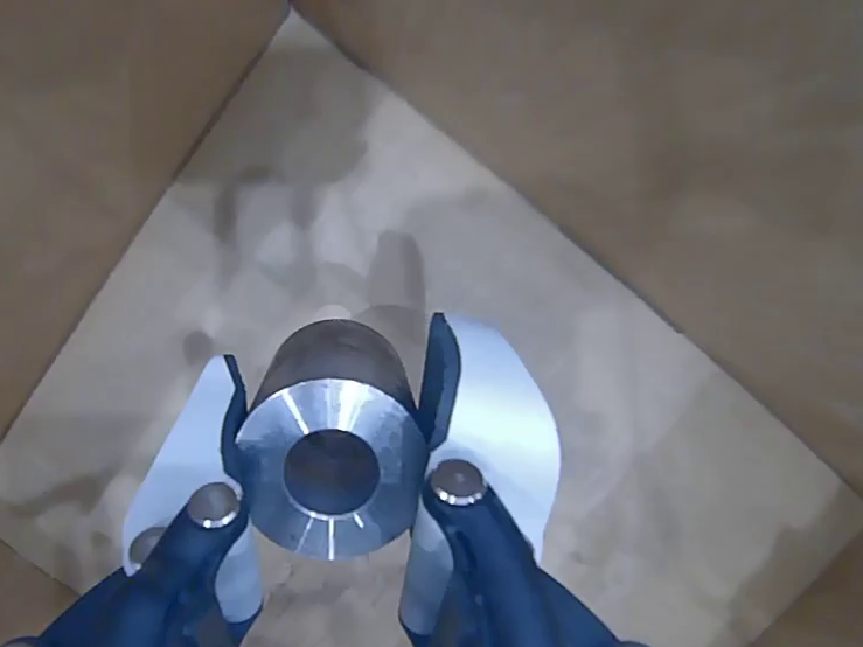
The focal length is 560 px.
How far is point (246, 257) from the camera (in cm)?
19.8
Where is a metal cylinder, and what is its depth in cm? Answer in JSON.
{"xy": [328, 473], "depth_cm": 10.9}
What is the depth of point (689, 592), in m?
0.22
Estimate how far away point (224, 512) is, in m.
0.09
